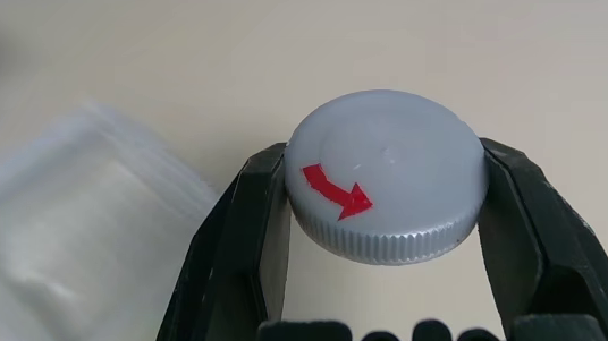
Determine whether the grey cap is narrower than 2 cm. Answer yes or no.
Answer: No.
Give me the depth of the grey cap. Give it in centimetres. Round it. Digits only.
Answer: 11
